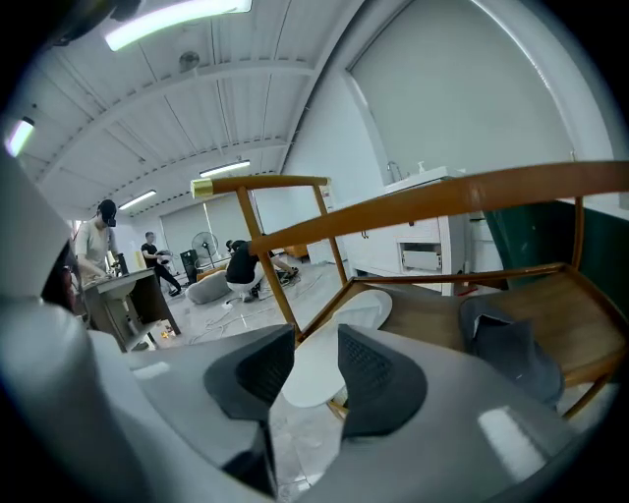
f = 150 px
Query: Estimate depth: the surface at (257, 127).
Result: Around 243.3cm.
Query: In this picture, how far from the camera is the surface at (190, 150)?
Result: Around 224.8cm.
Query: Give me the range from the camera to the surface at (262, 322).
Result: Around 119.8cm.
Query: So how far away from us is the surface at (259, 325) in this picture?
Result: Around 115.4cm.
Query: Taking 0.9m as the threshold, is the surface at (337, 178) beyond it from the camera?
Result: Yes.
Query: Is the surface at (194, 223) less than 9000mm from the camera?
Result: Yes.
